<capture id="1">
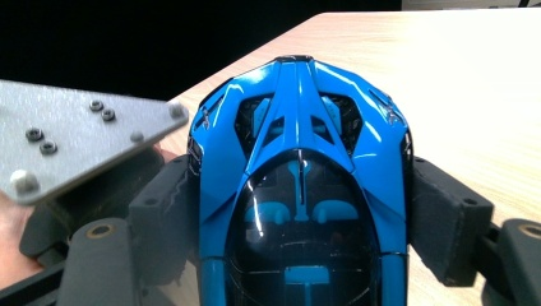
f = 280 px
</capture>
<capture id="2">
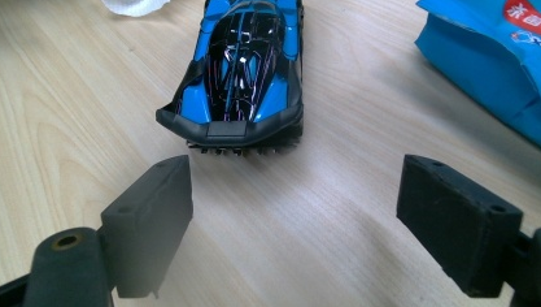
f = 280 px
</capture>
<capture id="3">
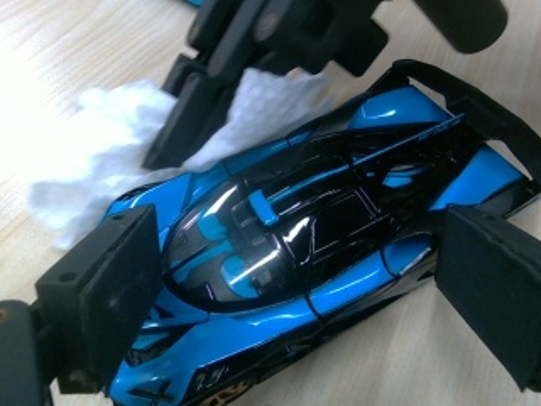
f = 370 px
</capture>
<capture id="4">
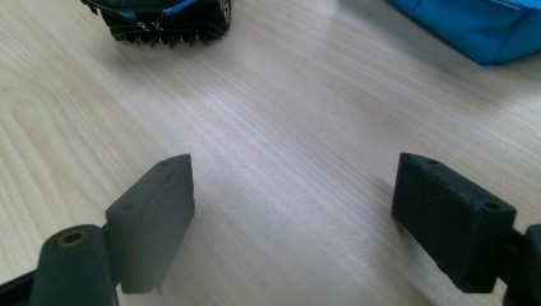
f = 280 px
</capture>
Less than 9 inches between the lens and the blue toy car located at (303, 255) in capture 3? Yes.
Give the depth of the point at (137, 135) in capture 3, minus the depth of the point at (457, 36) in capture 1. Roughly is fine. -10 inches.
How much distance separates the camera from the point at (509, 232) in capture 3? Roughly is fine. 3 inches.
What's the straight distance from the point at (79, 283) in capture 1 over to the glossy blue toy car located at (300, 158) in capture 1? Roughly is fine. 2 inches.
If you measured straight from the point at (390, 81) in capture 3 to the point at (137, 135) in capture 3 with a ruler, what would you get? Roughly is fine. 4 inches.
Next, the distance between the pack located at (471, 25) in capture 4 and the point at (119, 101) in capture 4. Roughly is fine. 6 inches.
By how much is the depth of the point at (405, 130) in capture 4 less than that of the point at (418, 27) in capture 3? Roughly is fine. 4 inches.
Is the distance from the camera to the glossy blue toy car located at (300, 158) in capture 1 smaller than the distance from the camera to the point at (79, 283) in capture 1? No.
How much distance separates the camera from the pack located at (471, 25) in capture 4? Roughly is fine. 5 inches.
